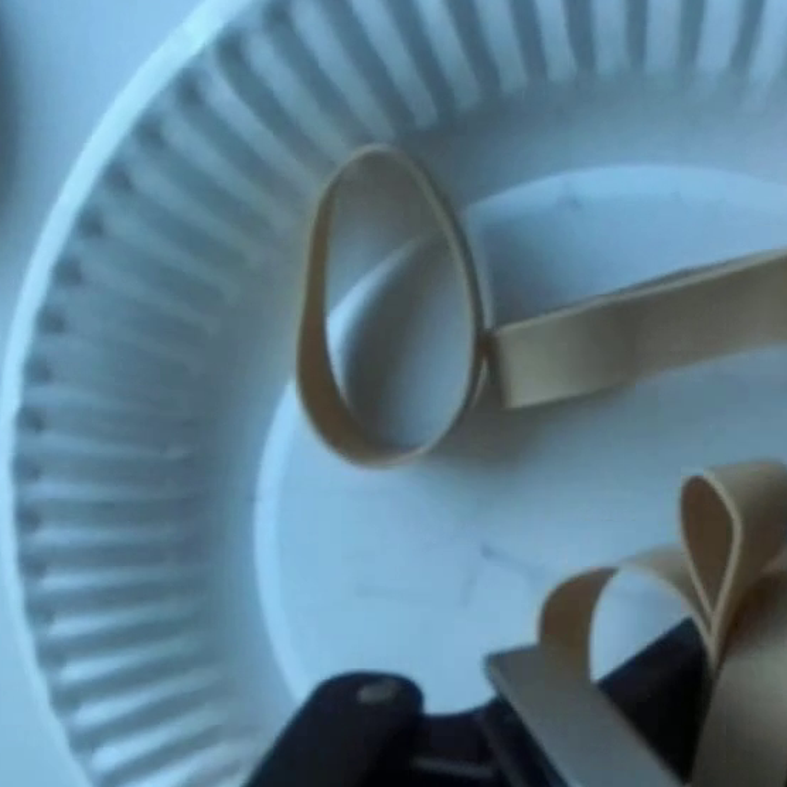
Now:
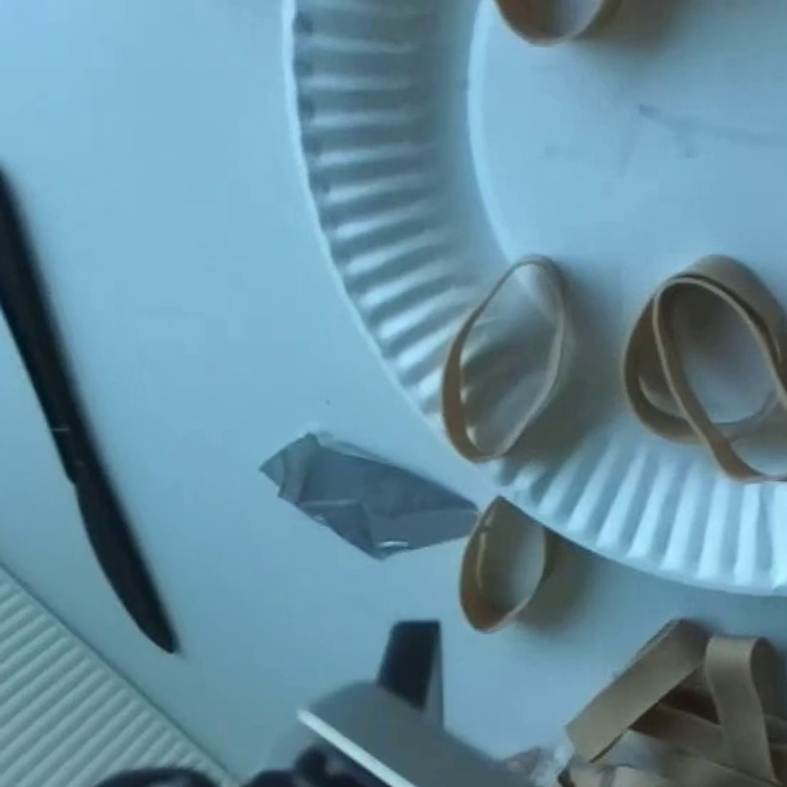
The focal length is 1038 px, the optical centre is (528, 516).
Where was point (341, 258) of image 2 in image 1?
[65, 704]
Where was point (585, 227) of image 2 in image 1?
[403, 677]
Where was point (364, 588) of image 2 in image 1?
out of view
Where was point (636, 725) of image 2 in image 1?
out of view
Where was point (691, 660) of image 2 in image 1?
out of view
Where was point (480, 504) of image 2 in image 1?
out of view
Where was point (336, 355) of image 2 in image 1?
out of view
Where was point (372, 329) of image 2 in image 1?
out of view
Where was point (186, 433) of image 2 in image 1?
out of view
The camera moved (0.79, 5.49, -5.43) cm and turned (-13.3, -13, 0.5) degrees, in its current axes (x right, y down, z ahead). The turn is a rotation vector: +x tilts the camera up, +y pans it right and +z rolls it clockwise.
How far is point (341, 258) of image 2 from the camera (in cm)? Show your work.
In image 1: (65, 704)
Lens distortion: small
With the camera's turn undone = (65, 704) rotated by (13.3, 13, -0.5) degrees = (331, 458)
Disparity in y = 458 − 258 = 200 px
Pixels from centre = 458 − 516 = -58 px
Depth = (focal length × move down − pixels from centre × move ahead) ÷ disparity = (1038 × 5.49 − (-58) × (-5.43)) ÷ 200 = (5698.62 − 314.94) ÷ 200 = 5383.68 ÷ 200 = 26.9 cm
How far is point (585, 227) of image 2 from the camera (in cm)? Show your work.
In image 1: (403, 677)
Lens distortion: small
With the camera's turn undone = (403, 677) rotated by (13.3, 13, -0.5) degrees = (641, 434)
Disparity in y = 434 − 227 = 207 px
Pixels from centre = 434 − 516 = -82 px
Depth = (focal length × move down − pixels from centre × move ahead) ÷ disparity = (1038 × 5.49 − (-82) × (-5.43)) ÷ 207 = (5698.62 − 445.26) ÷ 207 = 5253.36 ÷ 207 = 25.4 cm
